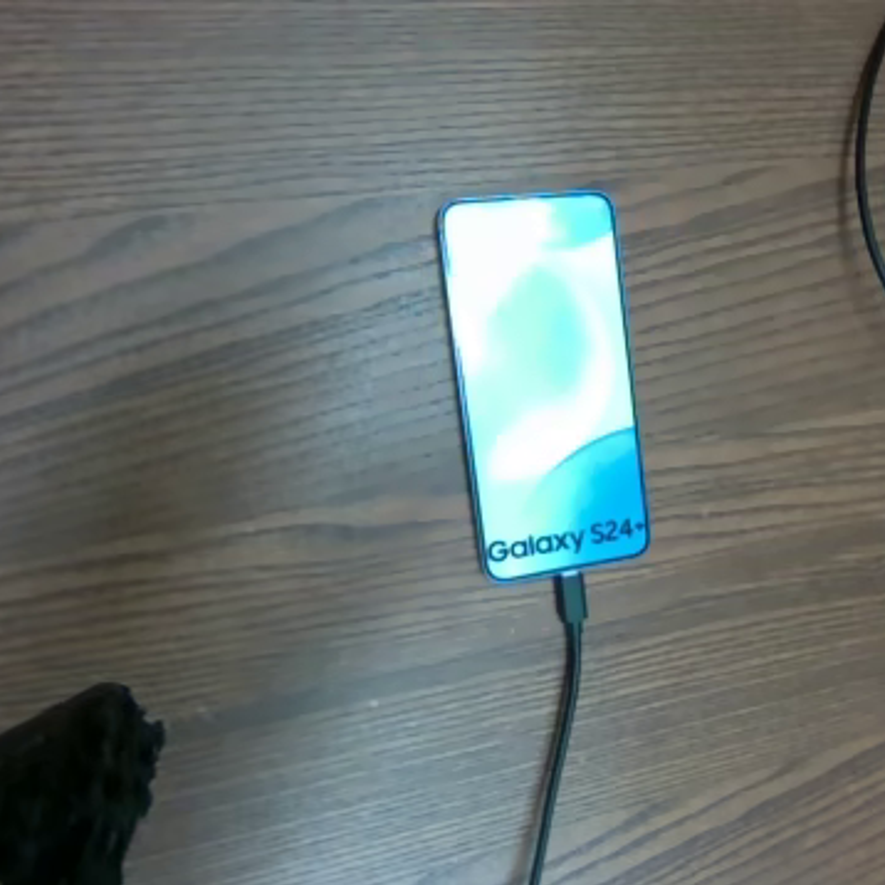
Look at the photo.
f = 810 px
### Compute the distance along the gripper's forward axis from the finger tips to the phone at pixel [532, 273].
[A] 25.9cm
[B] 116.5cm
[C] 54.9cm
A

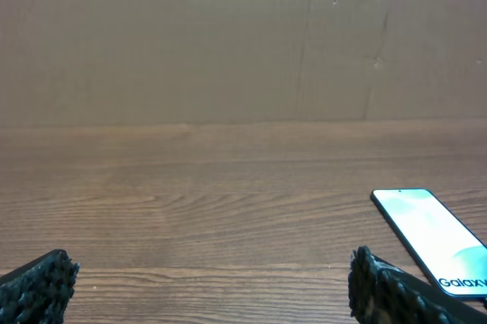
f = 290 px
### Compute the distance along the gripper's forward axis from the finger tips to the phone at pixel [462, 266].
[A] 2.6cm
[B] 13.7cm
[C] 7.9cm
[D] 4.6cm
B

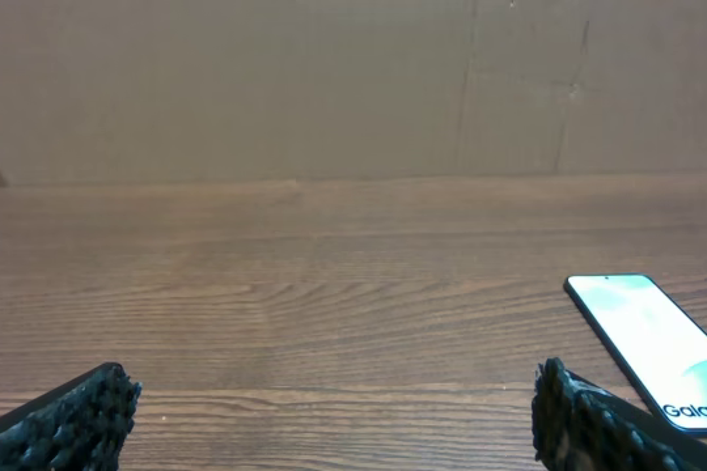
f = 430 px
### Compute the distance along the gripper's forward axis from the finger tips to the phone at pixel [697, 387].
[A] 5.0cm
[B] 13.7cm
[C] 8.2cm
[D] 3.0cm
B

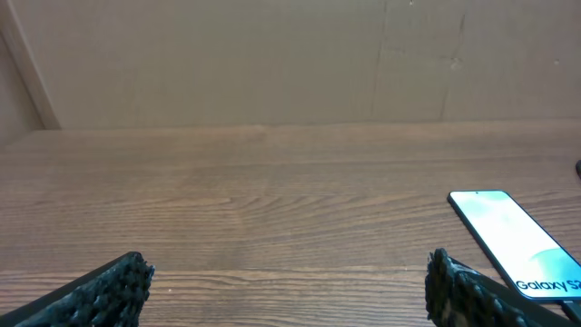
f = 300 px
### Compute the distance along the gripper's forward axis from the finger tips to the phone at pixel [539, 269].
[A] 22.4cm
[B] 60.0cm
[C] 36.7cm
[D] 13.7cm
D

